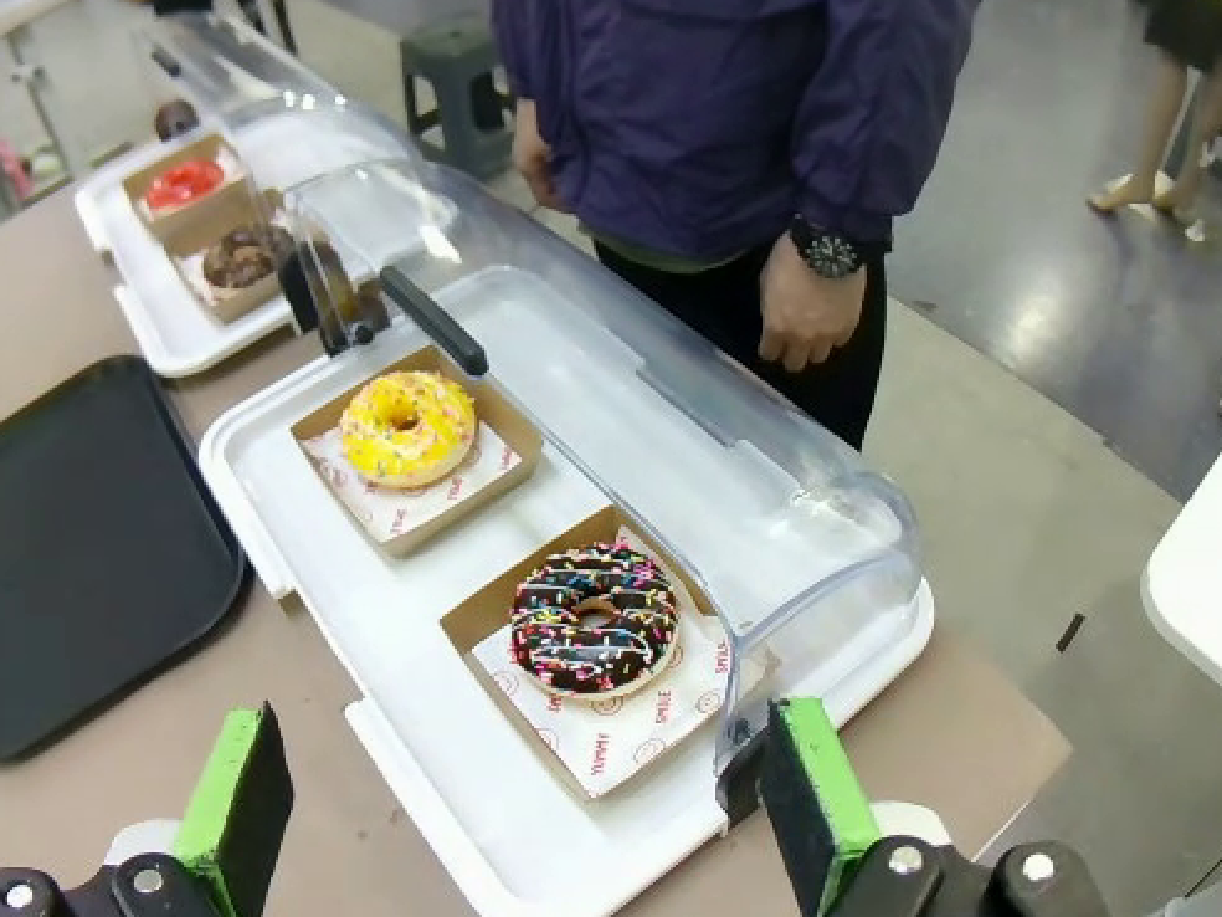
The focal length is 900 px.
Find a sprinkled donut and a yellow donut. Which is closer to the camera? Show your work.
Sprinkled donut: pixel (594, 625), depth ≈ 48.4 cm
Yellow donut: pixel (408, 431), depth ≈ 61.0 cm
Compare the depths: 48.4 < 61.0
Closer: sprinkled donut
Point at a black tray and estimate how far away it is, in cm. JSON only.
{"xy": [80, 562], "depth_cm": 60.2}
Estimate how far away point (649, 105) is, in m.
0.68
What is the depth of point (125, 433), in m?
0.69
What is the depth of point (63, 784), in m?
0.48
